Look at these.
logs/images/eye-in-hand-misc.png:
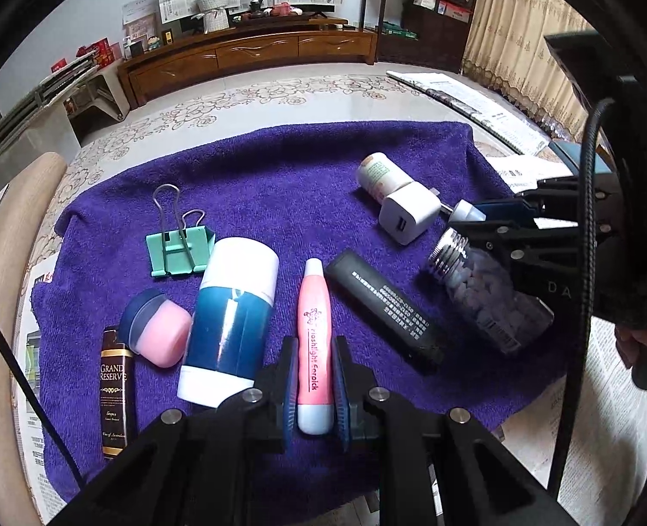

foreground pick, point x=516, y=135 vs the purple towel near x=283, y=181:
The purple towel near x=283, y=181
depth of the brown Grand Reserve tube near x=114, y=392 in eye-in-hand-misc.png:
92 millimeters
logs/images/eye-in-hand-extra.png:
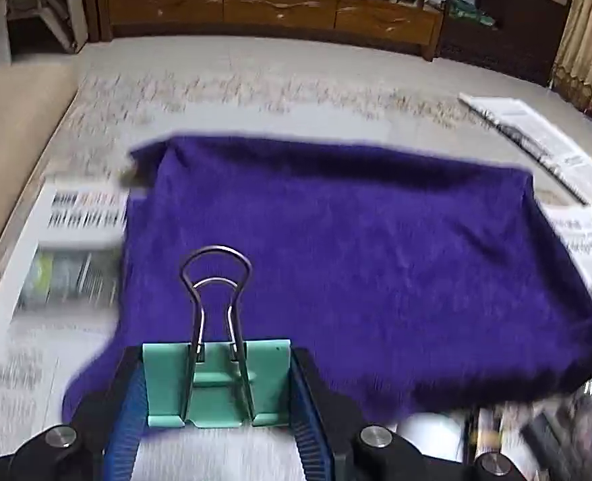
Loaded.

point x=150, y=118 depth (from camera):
402 millimeters
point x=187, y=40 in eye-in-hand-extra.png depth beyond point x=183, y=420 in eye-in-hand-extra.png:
1692 millimeters
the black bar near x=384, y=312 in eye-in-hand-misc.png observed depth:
126 millimeters
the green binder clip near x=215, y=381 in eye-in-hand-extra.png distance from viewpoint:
107 millimeters
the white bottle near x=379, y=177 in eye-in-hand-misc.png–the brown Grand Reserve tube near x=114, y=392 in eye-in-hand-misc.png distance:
200 millimeters
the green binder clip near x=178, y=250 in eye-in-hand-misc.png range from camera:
137 millimeters
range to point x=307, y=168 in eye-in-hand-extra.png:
342 millimeters
